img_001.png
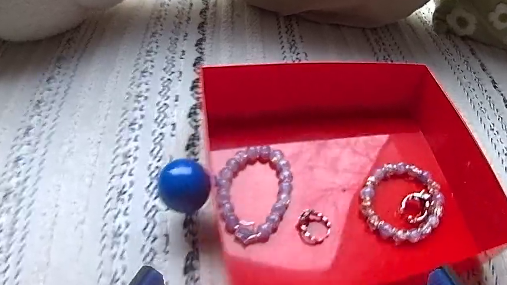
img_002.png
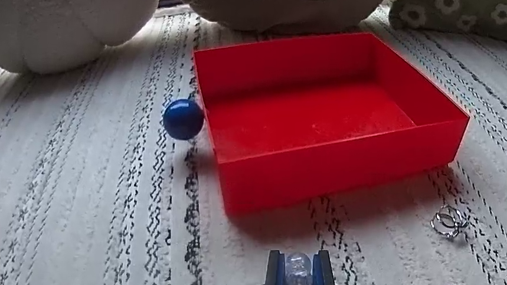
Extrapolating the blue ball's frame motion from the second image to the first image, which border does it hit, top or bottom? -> bottom
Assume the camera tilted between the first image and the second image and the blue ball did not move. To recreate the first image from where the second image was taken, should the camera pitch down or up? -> up
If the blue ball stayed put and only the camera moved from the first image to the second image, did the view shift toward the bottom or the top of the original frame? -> the bottom
